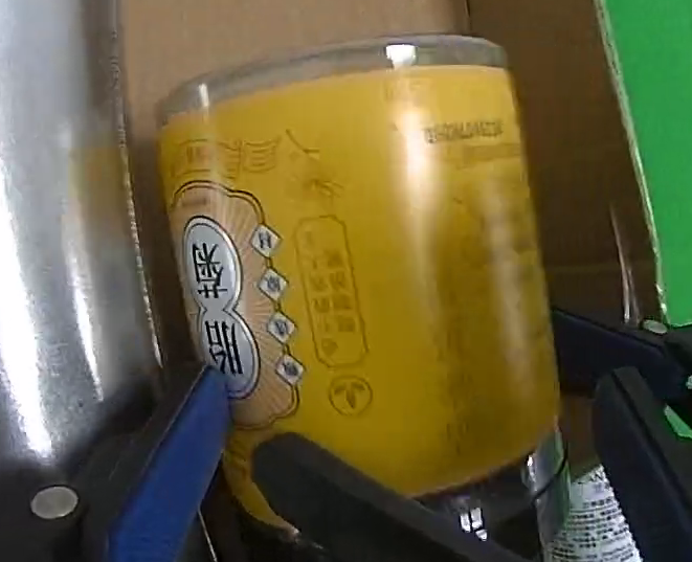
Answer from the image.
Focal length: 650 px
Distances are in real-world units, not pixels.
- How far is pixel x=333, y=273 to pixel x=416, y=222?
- 1.8 cm
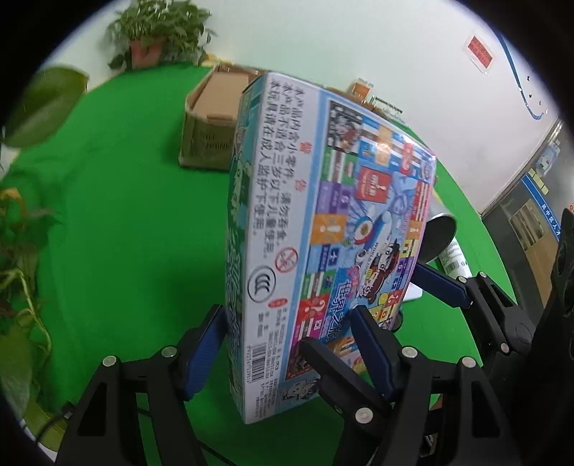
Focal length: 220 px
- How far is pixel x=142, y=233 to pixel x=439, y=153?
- 156.9 cm
